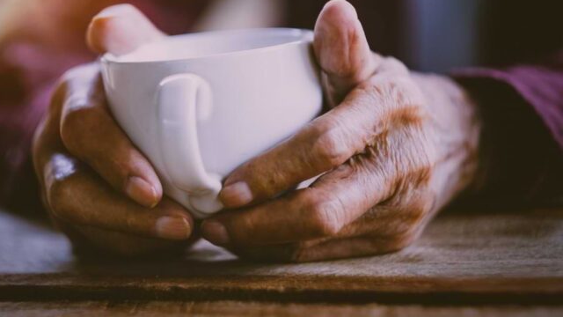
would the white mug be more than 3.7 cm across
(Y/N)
Y.

